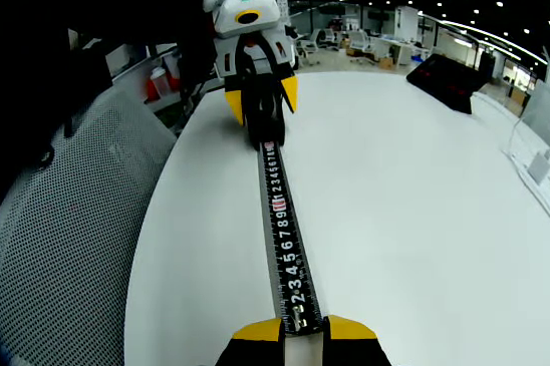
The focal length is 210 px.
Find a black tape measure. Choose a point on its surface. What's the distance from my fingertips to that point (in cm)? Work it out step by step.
Where the fingertips would meet: pixel (310, 309), depth ~ 12.5 cm
Black tape measure: pixel (300, 314), depth ~ 12.1 cm
Ahead = object depth - fingertip depth = 12.1 - 12.5 = -0.4 cm
Right of the fingertips ~ -0.6 cm
Down from the fingertips ~ 0.1 cm
Total distance = sqrt(ahead**2 + right**2 + down**2) = sqrt((-0.4)**2 + (-0.6)**2 + 0.1**2) = 0.7 cm
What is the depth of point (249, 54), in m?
0.22
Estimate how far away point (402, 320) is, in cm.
12.4
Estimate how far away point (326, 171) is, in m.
0.22
